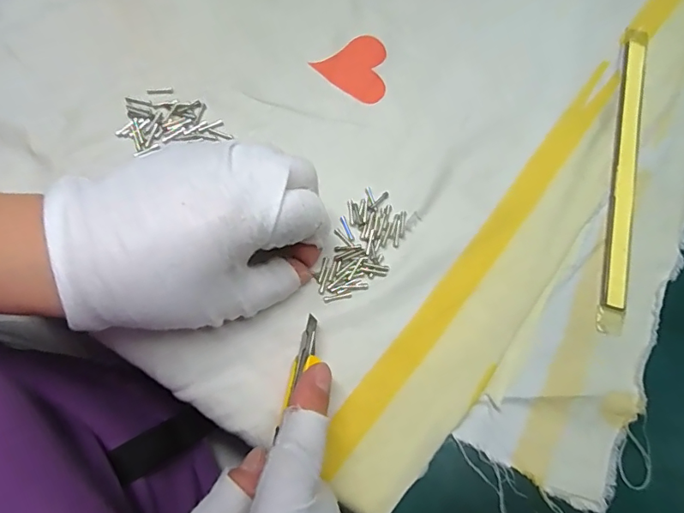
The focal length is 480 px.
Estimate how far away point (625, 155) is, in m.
0.292
